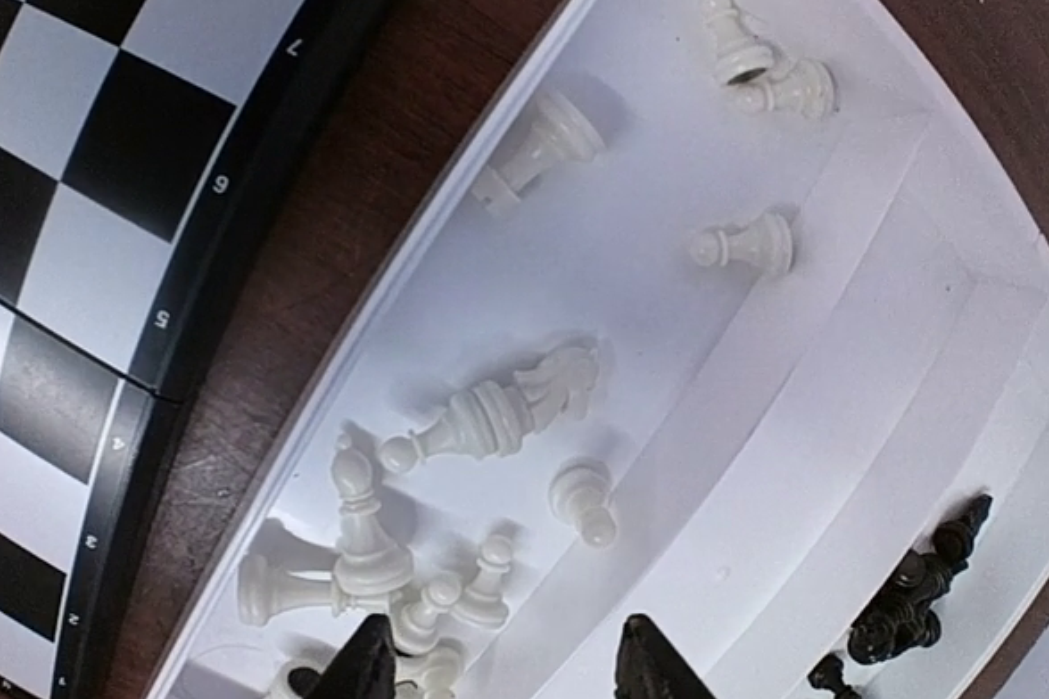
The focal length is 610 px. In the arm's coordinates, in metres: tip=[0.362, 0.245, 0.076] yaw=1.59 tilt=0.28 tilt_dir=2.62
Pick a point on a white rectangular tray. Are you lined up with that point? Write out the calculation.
White rectangular tray: pixel (787, 427)
Going straight down, the gripper lands at: (472, 500)
Error right in the image: about 0.091 m
Error up in the image: about 0.010 m
Image right, in the arm's axes = (cos(yaw), sin(yaw)) = (cos(1.59), sin(1.59)) = (-0.019, 1.000)
Image up, in the arm's axes = (-sin(yaw), cos(yaw)) = (-1.000, -0.019)
Move = error right * image right + error up * image up = 0.091 * (-0.019, 1.000) + 0.010 * (-1.000, -0.019) = (-0.012, 0.091) m
New position = tip + move = (0.362, 0.245) + (-0.012, 0.091) = (0.350, 0.336) m
Distance to move = sqrt((-0.012)^2 + 0.091^2) = 0.092 m
Lined up (within 0.02 m)? 0.092 >= 0.02, so no
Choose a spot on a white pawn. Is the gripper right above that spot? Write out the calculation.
White pawn: pixel (582, 489)
Going straight down, the gripper lands at: (472, 500)
Error right in the image: about 0.027 m
Error up in the image: about 0.003 m
Image right, in the arm's axes = (cos(yaw), sin(yaw)) = (cos(1.59), sin(1.59)) = (-0.019, 1.000)
Image up, in the arm's axes = (-sin(yaw), cos(yaw)) = (-1.000, -0.019)
Move = error right * image right + error up * image up = 0.027 * (-0.019, 1.000) + 0.003 * (-1.000, -0.019) = (-0.004, 0.027) m
New position = tip + move = (0.362, 0.245) + (-0.004, 0.027) = (0.358, 0.272) m
Distance to move = sqrt((-0.004)^2 + 0.027^2) = 0.027 m
Lined up (within 0.02 m)? 0.027 >= 0.02, so no
